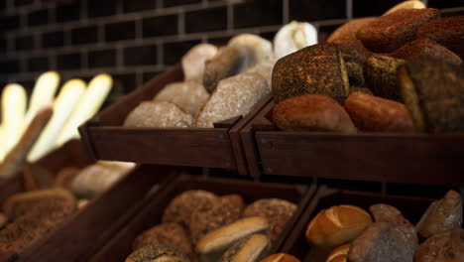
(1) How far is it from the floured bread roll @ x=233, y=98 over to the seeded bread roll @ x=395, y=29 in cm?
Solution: 42 cm
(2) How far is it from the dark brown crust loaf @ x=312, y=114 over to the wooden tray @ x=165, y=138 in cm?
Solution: 38 cm
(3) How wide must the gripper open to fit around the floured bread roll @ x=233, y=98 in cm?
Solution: 10 cm
